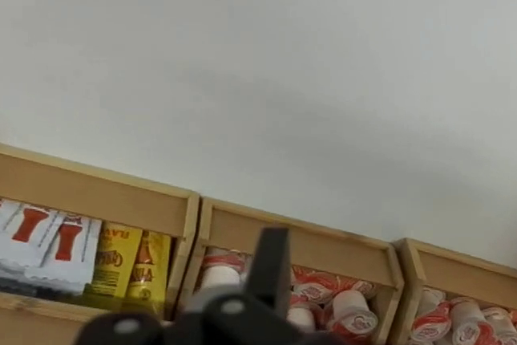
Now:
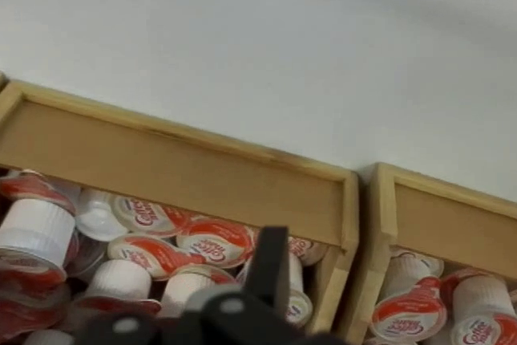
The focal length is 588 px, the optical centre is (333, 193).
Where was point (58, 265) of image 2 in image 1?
hidden
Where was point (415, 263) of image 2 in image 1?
[429, 295]
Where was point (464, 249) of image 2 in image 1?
[458, 285]
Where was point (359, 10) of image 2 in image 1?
[405, 161]
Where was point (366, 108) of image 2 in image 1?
[402, 209]
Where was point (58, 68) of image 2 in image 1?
[234, 190]
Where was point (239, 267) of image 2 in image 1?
[326, 303]
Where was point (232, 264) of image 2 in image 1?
[323, 300]
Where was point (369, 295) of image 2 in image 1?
[411, 314]
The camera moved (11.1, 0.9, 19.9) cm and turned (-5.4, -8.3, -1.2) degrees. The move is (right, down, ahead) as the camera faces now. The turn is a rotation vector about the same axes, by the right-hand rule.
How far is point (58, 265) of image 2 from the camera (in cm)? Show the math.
Same point in image 1: hidden, so can't triangulate
Depth ≈ 24.9 cm
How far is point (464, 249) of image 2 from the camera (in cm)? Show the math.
Same point in image 1: (458, 285)
Lens distortion: small
Corrected for the turn = (458, 285) rotated by (5.4, 8.3, 1.2) degrees = (547, 235)
Shift in x = 547 − 464 = 83 px
Pixels from centre = 547 − 333 = 214 px
Depth = (focal length × move right − pixels from centre × move ahead) ÷ shift = (588 × 11.1 − 214 × 19.9) ÷ 83 = (6526.8 − 4258.6) ÷ 83 = 2268.2 ÷ 83 = 27.3 cm
